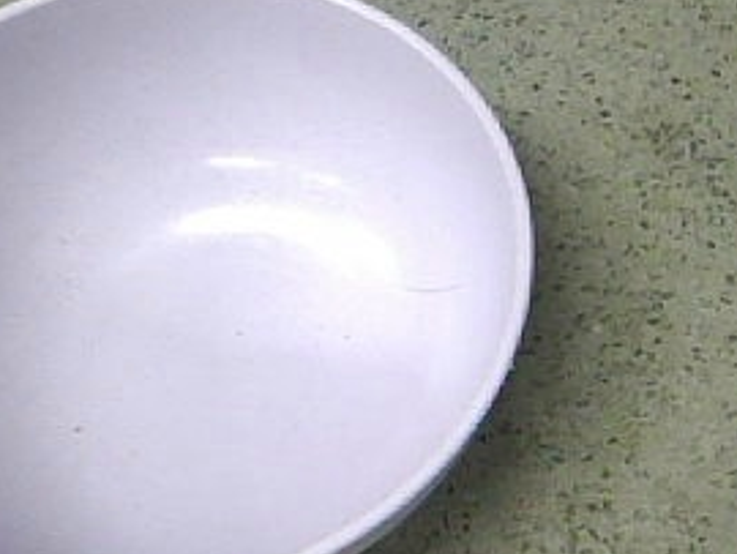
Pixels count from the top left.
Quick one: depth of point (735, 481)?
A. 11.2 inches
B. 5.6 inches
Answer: A
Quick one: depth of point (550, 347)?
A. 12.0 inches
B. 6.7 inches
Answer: A
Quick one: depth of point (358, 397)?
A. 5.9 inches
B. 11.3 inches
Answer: B
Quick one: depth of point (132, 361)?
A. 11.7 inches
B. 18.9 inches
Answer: A
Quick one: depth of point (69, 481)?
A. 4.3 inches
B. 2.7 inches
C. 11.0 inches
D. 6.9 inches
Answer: C
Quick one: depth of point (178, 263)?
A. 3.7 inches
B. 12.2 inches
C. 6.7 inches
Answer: B
